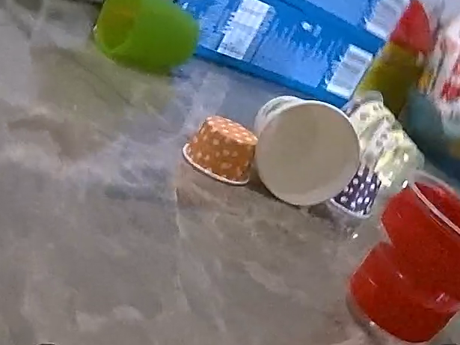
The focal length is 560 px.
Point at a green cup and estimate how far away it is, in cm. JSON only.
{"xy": [140, 30], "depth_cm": 47.6}
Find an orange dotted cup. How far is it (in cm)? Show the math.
Pixel: (219, 148)
Endpoints: (194, 134), (251, 163)
Apparent size = √((251 - 194)² + (163 - 134)²) = 64 px
Physical size ≈ 4.2 cm
Depth = focal length · physical size / apparent size = 560 · 4.2 / 64 = 36.8 cm
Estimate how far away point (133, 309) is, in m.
0.216
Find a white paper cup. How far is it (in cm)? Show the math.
Pixel: (307, 152)
Endpoints: (305, 205), (309, 100)
Apparent size = √((309 - 305)² + (205 - 100)²) = 105 px
Physical size ≈ 7.2 cm
Depth = focal length · physical size / apparent size = 560 · 7.2 / 105 = 38.4 cm
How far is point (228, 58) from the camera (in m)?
0.671
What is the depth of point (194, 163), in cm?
36.2
